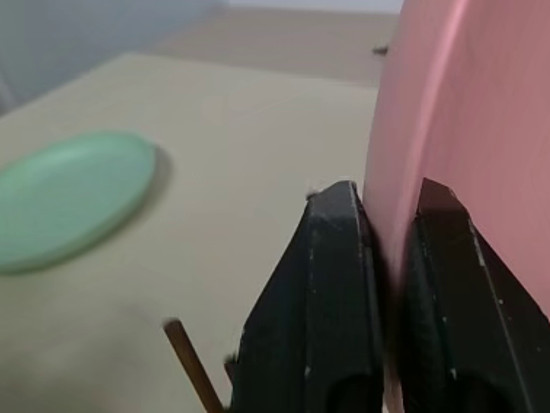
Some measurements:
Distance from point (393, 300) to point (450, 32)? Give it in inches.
1.4 inches
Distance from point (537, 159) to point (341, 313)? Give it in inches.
3.4 inches
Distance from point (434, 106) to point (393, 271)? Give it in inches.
0.9 inches
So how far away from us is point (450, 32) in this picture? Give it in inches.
2.5 inches
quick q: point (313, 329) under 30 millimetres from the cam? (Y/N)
N
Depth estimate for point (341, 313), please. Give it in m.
0.065 metres
